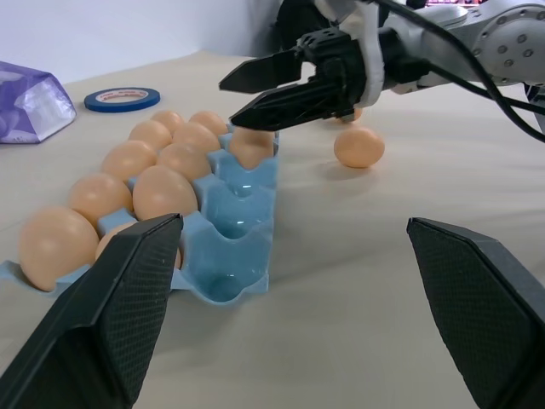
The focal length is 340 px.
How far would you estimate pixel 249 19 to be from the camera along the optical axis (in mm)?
1040

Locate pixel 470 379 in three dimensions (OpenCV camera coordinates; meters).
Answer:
(0.043, 0.037, 0.071)

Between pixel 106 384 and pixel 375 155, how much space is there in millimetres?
295

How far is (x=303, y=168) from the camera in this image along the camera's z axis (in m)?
0.343

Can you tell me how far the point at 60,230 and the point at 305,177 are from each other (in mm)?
212

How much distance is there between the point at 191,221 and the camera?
18.5 cm

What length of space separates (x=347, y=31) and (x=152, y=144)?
0.169 meters

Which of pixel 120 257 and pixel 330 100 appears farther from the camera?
pixel 330 100

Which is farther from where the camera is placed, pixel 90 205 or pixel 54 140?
pixel 54 140

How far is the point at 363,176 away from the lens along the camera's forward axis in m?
0.329

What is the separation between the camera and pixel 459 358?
7.5 cm

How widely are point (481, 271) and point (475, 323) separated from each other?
0.45 inches

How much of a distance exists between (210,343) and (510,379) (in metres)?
0.141

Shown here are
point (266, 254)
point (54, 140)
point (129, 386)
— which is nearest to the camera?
point (129, 386)

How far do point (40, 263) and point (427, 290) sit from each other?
181 mm

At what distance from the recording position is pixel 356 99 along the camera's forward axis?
24.1cm

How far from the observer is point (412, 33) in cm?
23.7

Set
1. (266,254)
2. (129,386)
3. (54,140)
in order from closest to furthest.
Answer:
1. (129,386)
2. (266,254)
3. (54,140)

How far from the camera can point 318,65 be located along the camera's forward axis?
0.800 feet

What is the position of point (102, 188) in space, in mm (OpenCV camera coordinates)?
(-103, -11, 204)

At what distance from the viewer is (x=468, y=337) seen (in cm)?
7.2

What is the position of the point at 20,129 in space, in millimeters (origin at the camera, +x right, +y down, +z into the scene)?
(-289, -89, 381)

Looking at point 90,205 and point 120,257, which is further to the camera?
point 90,205
